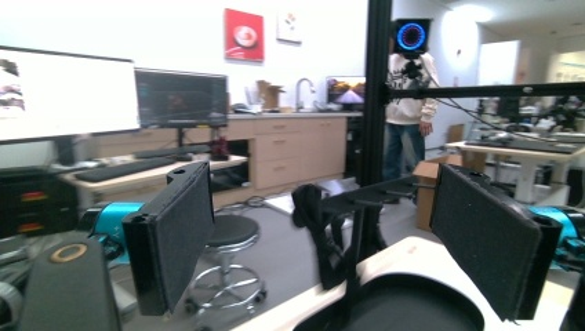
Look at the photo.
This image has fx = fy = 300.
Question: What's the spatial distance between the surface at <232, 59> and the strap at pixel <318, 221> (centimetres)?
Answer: 316.5cm

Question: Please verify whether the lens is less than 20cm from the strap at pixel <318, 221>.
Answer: No

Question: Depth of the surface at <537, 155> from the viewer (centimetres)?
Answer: 155.1cm

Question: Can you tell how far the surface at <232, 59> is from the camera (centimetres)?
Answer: 324.2cm

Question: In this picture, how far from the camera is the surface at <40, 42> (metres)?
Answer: 2.194m

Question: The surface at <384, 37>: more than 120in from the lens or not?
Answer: No

